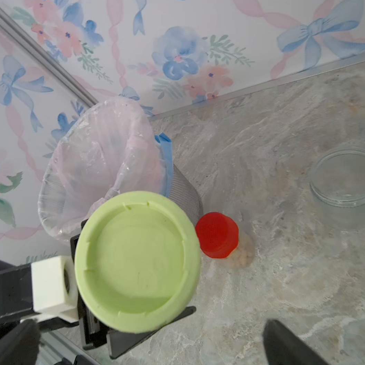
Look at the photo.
Depth-wise, along the approach, the red lid seen at (217, 233) lies in front of the fingers by 0.26 m.
In this image, the red lid seen at (217, 233) sits on the gripper's right.
